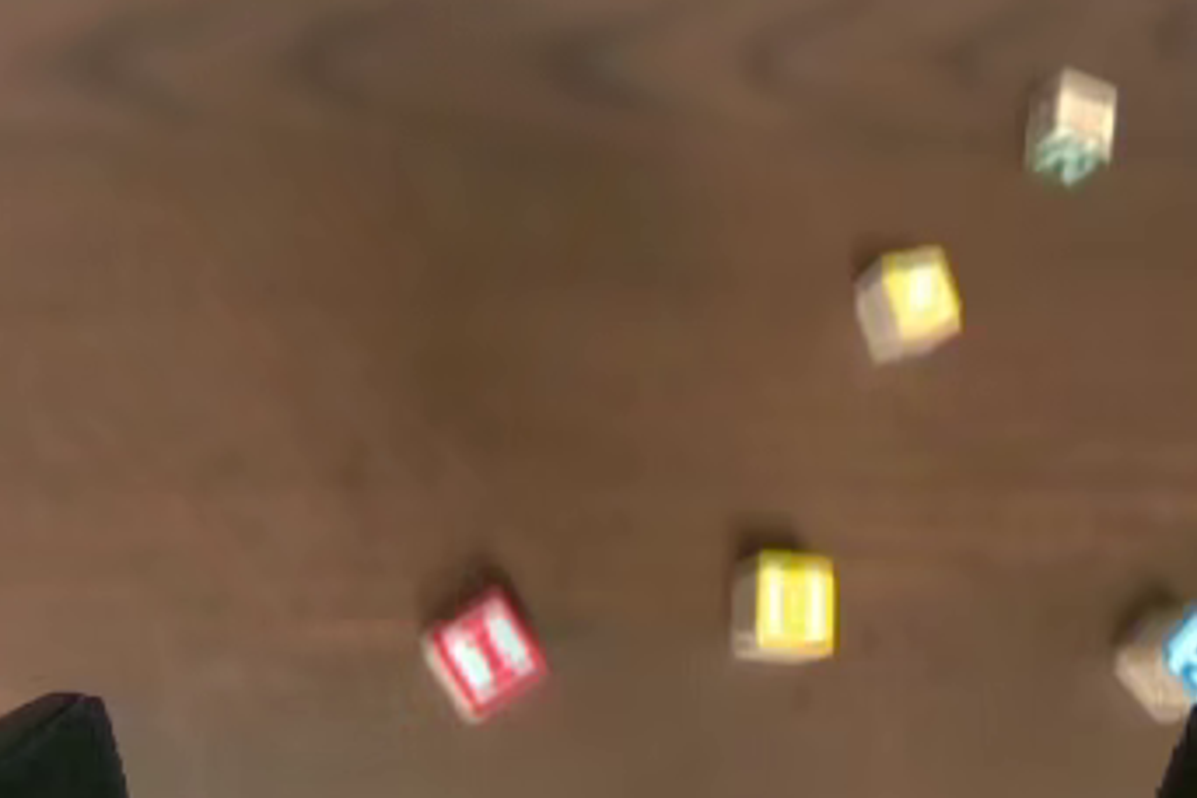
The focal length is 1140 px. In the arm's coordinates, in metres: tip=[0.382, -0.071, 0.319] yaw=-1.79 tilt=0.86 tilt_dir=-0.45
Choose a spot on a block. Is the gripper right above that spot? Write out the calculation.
Block: pixel (908, 288)
Spot straight below the gripper: (386, 784)
Gap right in the picture ≈ 0.194 m
Gap up in the picture ≈ 0.195 m
Picture right, in the arm's axes = (cos(yaw), sin(yaw)) = (cos(-1.79), sin(-1.79)) = (-0.217, -0.976)
Picture up, in the arm's axes = (-sin(yaw), cos(yaw)) = (0.976, -0.217)
Move = gap right × picture right + gap up × picture up = 0.194 × (-0.217, -0.976) + 0.195 × (0.976, -0.217) = (0.148, -0.232) m
New position = tip + move = (0.382, -0.071) + (0.148, -0.232) = (0.530, -0.303) m
Length of the move = √(0.148² + (-0.232)²) = 0.275 m
Lined up (within 0.02 m)? 0.275 ≥ 0.02, so no
